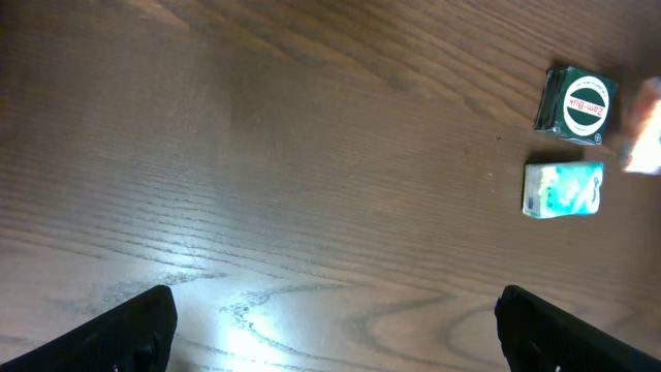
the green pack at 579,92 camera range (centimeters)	31.5
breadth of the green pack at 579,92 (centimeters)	6.6
